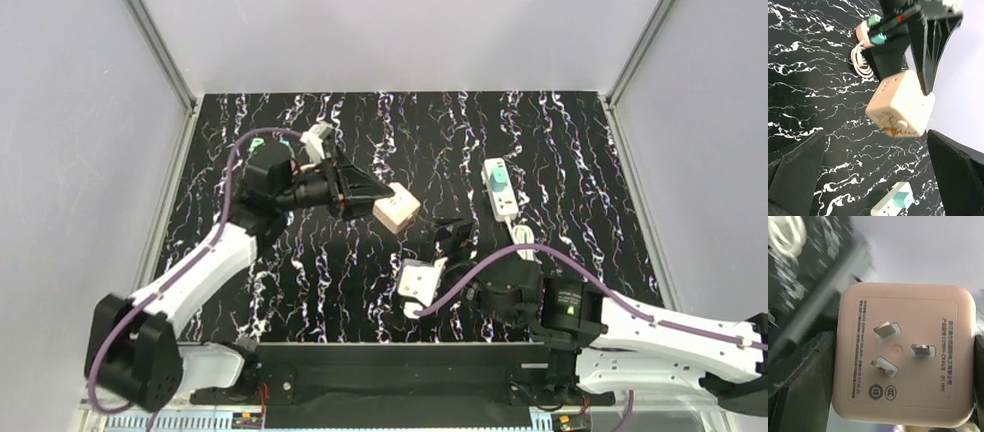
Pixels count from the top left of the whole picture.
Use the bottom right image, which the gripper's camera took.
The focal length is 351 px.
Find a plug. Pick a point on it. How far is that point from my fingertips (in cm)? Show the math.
Where the fingertips would meet: at (904, 341), depth ≈ 14.9 cm
Plug: at (904, 353), depth ≈ 13.8 cm
Ahead = object depth − fingertip depth = 13.8 − 14.9 = -1.1 cm
Right of the fingertips ≈ 0.0 cm
Down from the fingertips ≈ 0.4 cm
Distance = √(ahead² + right² + down²) = √((-1.1)² + 0.0² + 0.4²) = 1.2 cm
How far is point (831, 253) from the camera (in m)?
0.67
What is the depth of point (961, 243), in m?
0.80
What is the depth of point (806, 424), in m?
0.10
